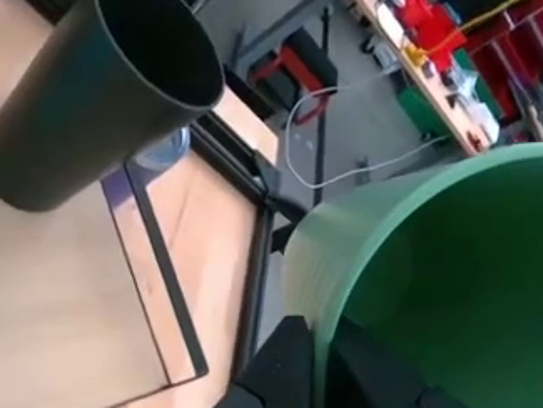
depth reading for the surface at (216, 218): 0.69 meters.
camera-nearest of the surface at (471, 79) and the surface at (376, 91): The surface at (471, 79).
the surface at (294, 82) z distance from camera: 2.83 meters.
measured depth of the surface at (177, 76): 0.29 meters.
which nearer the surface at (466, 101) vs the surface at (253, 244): The surface at (253, 244).
